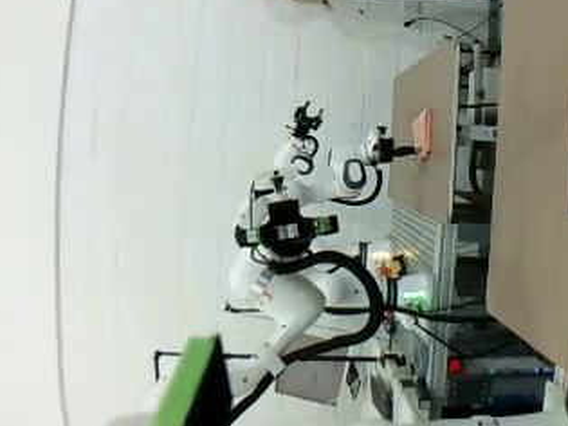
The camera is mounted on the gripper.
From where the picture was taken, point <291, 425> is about 12 ft away.
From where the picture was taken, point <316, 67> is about 12 ft away.
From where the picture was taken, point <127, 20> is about 12 ft away.
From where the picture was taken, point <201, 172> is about 12 ft away.
